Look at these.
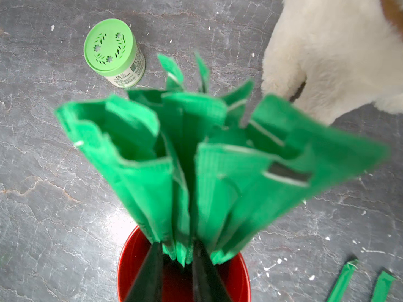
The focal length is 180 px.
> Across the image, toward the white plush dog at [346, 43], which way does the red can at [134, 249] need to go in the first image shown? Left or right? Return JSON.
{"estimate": "right"}
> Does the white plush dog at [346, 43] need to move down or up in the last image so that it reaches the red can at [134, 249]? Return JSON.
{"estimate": "down"}
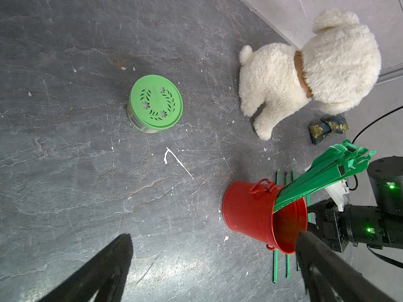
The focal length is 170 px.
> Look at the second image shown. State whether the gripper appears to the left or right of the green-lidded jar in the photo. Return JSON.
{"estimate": "right"}
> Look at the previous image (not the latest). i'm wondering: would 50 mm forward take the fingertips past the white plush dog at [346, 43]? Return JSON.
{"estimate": false}
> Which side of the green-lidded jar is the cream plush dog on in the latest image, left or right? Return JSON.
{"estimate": "right"}
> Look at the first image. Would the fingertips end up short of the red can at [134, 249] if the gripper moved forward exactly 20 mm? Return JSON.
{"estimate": true}
